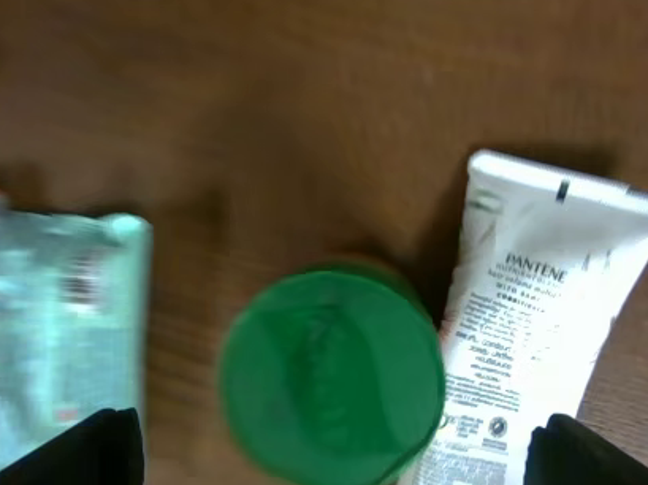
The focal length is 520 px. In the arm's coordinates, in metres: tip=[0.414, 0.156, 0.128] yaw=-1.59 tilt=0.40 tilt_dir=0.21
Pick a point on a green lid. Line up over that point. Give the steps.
Green lid: at (333, 368)
Going straight down, the gripper lands at: (344, 371)
Error right in the picture ≈ -0.003 m
Error up in the picture ≈ 0.000 m
Picture right, in the arm's axes = (cos(yaw), sin(yaw)) = (cos(-1.59), sin(-1.59)) = (-0.019, -1.000)
Picture up, in the arm's axes = (-sin(yaw), cos(yaw)) = (1.000, -0.019)
Move = error right × picture right + error up × picture up = -0.003 × (-0.019, -1.000) + 0.000 × (1.000, -0.019) = (0.000, 0.003) m
New position = tip + move = (0.414, 0.156) + (0.000, 0.003) = (0.414, 0.159) m
Distance to move = √(0.000² + 0.003²) = 0.003 m
Lined up to begin with (within 0.02 m)? 0.003 < 0.02, so yes
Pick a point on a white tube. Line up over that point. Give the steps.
White tube: at (561, 229)
Going straight down, the gripper lands at: (344, 371)
Error right in the picture ≈ 0.077 m
Error up in the picture ≈ 0.040 m
Picture right, in the arm's axes = (cos(yaw), sin(yaw)) = (cos(-1.59), sin(-1.59)) = (-0.019, -1.000)
Picture up, in the arm's axes = (-sin(yaw), cos(yaw)) = (1.000, -0.019)
Move = error right × picture right + error up × picture up = 0.077 × (-0.019, -1.000) + 0.040 × (1.000, -0.019) = (0.039, -0.078) m
New position = tip + move = (0.414, 0.156) + (0.039, -0.078) = (0.453, 0.078) m
Distance to move = √(0.039² + (-0.078)²) = 0.087 m
Lined up to begin with (within 0.02 m)? 0.087 ≥ 0.02, so no
